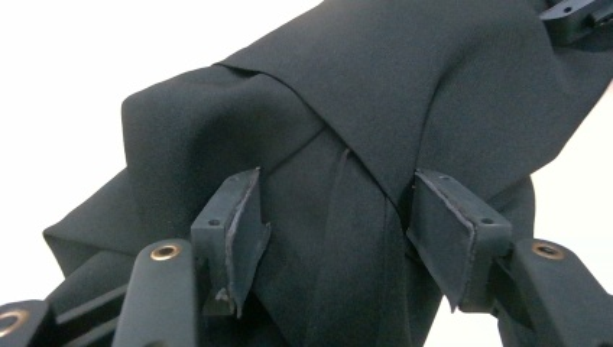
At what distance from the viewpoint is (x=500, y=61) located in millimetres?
149

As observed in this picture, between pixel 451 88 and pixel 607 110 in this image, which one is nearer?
pixel 451 88

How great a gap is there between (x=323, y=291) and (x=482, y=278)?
42 millimetres

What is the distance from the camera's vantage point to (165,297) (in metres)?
0.054

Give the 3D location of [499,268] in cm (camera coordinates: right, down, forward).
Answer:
(4.2, 2.1, 6.7)

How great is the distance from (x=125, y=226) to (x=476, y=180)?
5.26 inches

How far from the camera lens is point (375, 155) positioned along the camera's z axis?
0.104m

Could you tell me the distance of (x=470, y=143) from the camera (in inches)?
5.33

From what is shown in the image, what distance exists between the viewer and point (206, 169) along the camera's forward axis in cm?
9.6

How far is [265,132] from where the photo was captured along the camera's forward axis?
0.103 meters

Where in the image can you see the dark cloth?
[347,123]

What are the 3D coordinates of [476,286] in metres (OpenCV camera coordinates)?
(0.039, 0.026, 0.071)

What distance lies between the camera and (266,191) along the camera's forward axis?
10.5 centimetres

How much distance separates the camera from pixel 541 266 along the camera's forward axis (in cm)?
6.1

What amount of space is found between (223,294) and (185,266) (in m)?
0.013

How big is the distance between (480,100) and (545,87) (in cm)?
5.0

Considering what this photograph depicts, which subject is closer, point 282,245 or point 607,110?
point 282,245

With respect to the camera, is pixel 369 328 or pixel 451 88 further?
pixel 451 88
